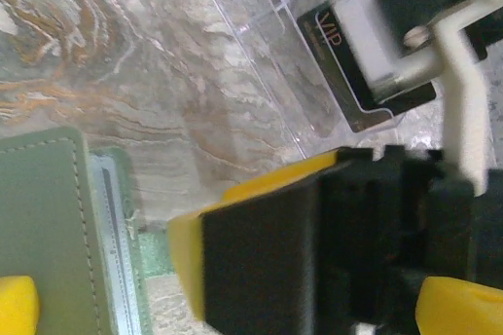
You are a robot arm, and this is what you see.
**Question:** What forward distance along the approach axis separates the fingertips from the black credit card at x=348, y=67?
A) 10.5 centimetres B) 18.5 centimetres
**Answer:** B

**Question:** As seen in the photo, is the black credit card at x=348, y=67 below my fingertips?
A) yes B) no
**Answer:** B

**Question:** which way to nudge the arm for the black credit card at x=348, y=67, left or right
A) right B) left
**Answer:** A

